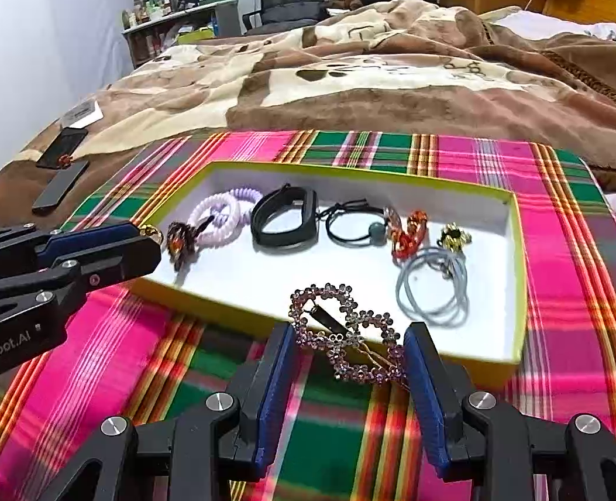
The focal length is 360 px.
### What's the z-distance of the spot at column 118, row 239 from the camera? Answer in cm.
17.2 cm

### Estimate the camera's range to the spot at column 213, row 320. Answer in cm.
22.9 cm

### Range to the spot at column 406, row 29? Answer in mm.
1066 mm

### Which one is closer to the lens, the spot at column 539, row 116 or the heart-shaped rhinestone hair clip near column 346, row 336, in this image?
The heart-shaped rhinestone hair clip near column 346, row 336

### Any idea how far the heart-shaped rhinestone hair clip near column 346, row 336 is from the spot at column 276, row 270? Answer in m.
0.144 m

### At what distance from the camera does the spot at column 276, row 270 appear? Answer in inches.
10.3 in

